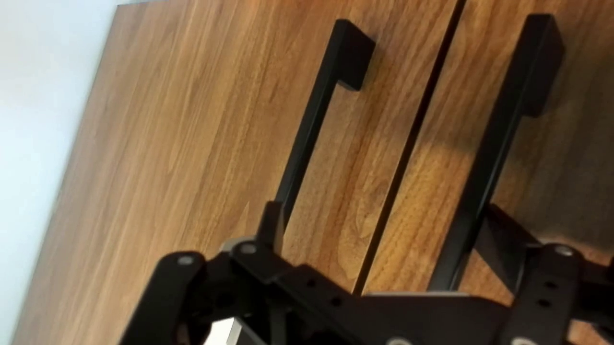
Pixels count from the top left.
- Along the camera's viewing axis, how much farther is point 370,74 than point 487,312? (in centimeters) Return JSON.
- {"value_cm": 14.4}
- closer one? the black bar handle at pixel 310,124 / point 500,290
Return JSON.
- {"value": "point 500,290"}
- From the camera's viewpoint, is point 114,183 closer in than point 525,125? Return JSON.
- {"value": false}
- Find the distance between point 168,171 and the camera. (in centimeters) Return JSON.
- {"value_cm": 38.4}
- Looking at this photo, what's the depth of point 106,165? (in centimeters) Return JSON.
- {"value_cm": 50.1}
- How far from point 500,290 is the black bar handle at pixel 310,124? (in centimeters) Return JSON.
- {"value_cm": 13.2}
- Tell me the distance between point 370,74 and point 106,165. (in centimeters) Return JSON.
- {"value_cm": 42.8}
